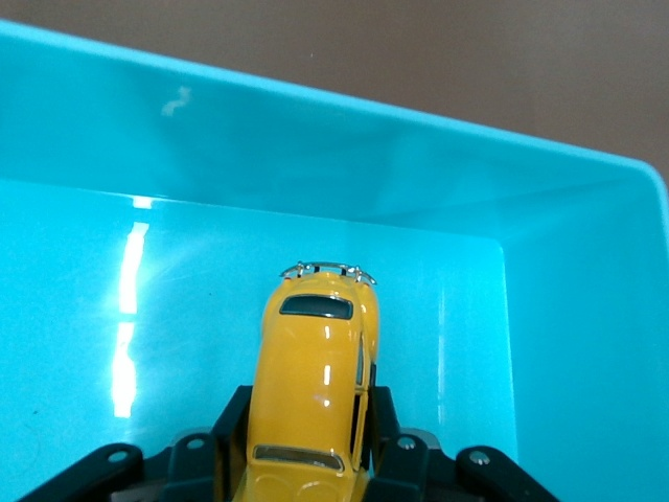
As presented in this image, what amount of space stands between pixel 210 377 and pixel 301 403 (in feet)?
0.267

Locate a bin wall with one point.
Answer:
(314, 146)

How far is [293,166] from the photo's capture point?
0.180 m

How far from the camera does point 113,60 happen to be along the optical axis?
120 millimetres

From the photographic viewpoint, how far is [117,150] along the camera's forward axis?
0.167 m

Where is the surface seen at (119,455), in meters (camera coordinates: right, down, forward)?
(-0.058, 0.053, 0.107)

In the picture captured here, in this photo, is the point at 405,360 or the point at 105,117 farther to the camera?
the point at 405,360

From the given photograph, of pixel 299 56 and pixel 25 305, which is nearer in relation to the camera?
pixel 25 305

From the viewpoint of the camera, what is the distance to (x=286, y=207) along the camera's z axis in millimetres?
219

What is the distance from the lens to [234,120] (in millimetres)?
148

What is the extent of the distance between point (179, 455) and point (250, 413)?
30 millimetres

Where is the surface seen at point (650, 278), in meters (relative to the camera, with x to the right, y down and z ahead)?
(0.140, 0.010, 0.180)

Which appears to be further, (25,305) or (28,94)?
(25,305)

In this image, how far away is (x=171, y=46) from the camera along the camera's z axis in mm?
221

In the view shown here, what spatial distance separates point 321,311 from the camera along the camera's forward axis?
142 mm

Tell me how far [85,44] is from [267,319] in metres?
0.103

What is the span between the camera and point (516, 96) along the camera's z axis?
291 mm

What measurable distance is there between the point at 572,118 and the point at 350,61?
177 mm
